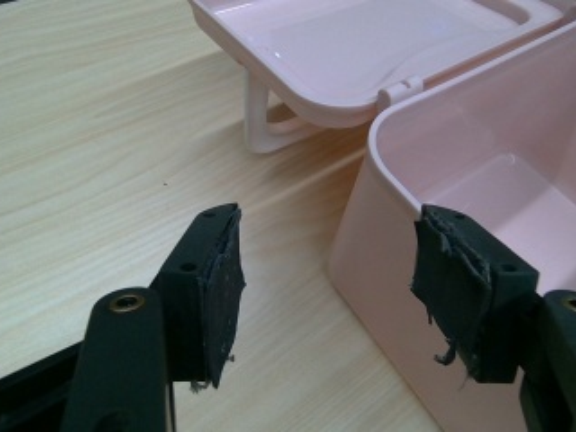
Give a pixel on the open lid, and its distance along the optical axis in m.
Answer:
[348, 54], 0.230 m

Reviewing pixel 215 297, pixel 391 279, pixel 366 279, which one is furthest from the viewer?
pixel 366 279

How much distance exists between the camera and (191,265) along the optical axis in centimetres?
7.6

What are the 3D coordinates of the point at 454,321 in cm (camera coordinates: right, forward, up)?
(3.7, 8.5, -2.3)

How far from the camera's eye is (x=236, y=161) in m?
0.299

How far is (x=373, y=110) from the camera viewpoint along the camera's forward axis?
0.171 metres

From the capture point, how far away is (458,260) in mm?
83

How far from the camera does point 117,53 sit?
349 mm

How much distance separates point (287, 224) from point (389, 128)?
12.2 centimetres

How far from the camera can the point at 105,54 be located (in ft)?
1.137

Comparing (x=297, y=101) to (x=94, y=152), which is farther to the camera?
(x=94, y=152)

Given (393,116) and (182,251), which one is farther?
(393,116)

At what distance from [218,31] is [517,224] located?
24.8cm

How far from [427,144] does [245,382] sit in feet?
0.552

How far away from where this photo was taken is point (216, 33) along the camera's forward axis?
0.222m

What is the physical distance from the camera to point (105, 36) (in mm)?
359

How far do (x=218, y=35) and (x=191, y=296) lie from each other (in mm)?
192

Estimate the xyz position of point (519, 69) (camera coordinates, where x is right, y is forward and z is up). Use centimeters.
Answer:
(12.6, 20.8, 8.0)
